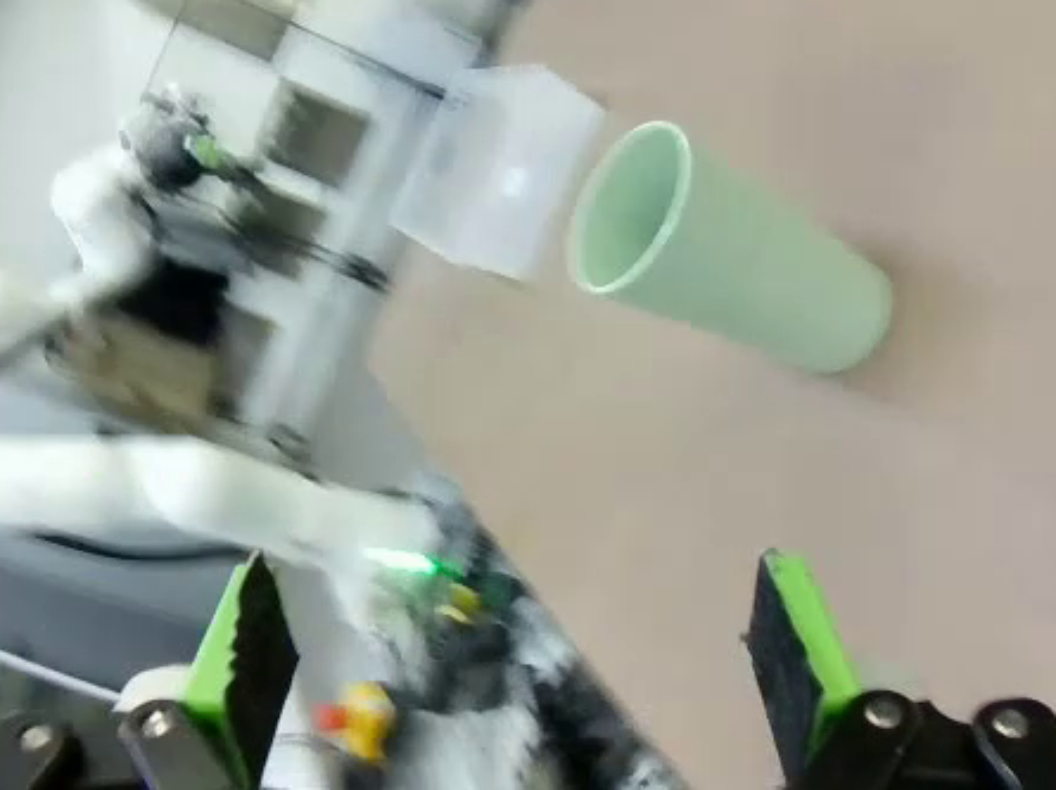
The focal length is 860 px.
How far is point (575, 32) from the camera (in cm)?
96.0
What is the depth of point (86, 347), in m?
3.698
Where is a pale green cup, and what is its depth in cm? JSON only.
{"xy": [677, 236], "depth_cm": 36.1}
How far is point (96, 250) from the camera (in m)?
1.143
